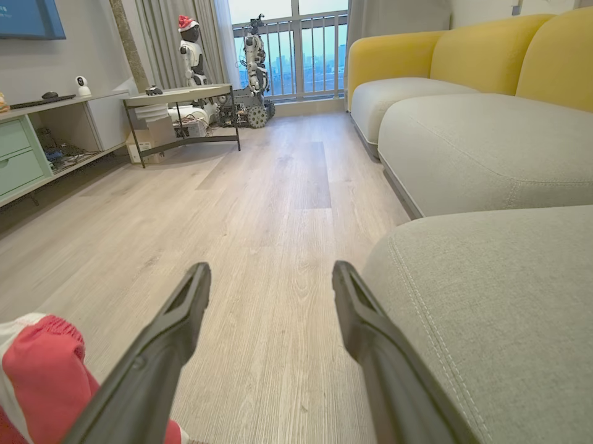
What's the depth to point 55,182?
The range from the camera to point 55,182 is 80.1 in.
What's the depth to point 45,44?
The range from the camera to point 45,44 is 76.0 in.
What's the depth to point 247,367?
The range from the camera to point 247,367 is 26.4 in.
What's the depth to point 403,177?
The range from the camera to point 403,177 is 47.4 in.
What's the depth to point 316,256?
The range from the camera to point 316,256 is 40.5 in.
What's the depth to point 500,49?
The range from the camera to point 500,49 is 61.3 in.
